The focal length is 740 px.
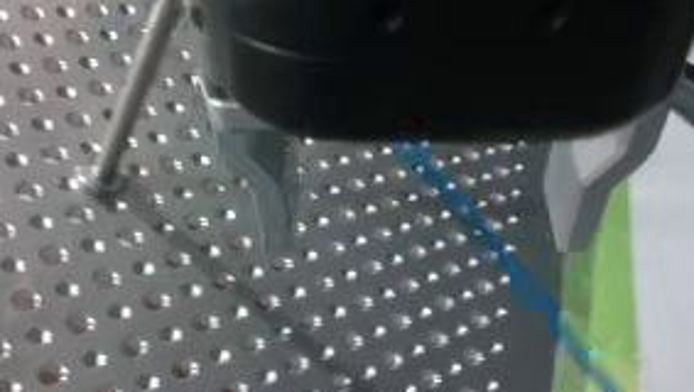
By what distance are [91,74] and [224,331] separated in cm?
12.6

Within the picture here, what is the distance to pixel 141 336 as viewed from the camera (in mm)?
275

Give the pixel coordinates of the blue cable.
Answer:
(511,273)

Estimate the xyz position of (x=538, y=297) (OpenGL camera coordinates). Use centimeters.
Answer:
(9.7, -5.2, -37.6)

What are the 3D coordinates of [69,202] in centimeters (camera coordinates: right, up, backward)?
(-10.6, -0.2, -28.9)

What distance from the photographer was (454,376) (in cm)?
32.8

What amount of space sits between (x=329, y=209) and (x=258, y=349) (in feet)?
0.259

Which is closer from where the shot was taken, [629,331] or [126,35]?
[126,35]

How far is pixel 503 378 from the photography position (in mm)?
340

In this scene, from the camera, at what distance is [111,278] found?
0.928 ft

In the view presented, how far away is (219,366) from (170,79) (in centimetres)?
13.5

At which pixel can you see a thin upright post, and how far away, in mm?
(138, 74), 248 mm

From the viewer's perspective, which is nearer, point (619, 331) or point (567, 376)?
point (567, 376)

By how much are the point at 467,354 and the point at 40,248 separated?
18.5 centimetres

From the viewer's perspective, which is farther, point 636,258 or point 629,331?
point 636,258

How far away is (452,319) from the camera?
344mm

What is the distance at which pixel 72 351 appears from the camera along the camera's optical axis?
26.2 cm

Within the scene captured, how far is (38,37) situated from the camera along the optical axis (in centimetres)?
32.4

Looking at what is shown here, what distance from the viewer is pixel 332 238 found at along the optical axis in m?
0.337
